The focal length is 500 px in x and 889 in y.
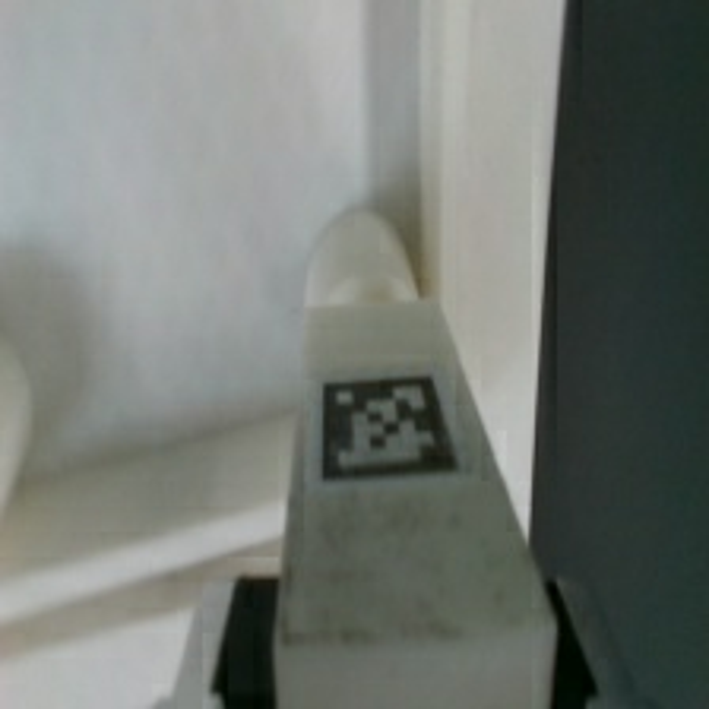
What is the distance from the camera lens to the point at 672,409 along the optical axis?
17.9 centimetres

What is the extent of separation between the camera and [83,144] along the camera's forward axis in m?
0.133

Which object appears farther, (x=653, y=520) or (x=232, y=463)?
(x=653, y=520)

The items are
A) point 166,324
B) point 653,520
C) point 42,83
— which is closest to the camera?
point 42,83

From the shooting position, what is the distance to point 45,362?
14.8 centimetres

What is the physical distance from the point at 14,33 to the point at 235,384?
7.6cm

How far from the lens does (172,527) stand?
140 mm

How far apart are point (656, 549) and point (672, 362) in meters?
0.048

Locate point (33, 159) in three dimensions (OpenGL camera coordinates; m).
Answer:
(-0.086, 0.028, -0.133)

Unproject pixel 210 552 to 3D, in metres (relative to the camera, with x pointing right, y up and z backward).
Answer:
(-0.042, -0.032, -0.142)

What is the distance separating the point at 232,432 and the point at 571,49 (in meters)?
0.118

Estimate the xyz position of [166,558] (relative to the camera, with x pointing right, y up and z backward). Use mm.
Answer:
(-54, -33, -141)

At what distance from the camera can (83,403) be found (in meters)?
0.152

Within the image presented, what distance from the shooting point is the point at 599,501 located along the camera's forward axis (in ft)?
0.615

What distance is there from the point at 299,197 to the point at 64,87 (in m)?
0.061

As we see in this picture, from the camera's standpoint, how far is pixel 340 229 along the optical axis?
141 mm

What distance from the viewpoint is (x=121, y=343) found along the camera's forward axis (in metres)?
0.148

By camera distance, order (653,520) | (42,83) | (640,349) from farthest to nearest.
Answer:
1. (653,520)
2. (640,349)
3. (42,83)

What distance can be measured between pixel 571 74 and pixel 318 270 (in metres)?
0.079

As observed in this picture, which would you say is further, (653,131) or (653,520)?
(653,520)

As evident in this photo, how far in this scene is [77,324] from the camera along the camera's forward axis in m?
0.146

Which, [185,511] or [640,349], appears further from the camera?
[640,349]
